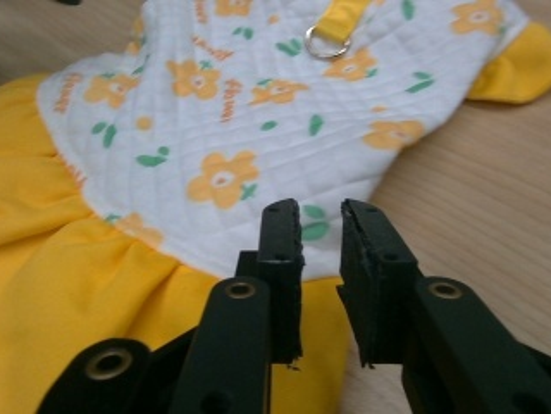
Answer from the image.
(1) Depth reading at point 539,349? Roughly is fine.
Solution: 0.12 m.
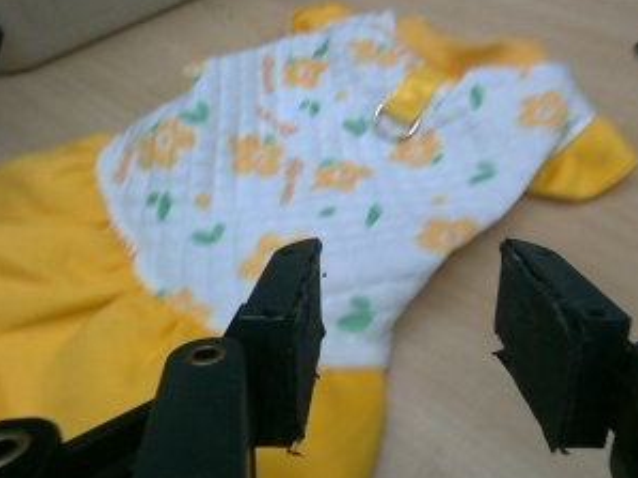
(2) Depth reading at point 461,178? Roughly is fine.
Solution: 0.21 m.
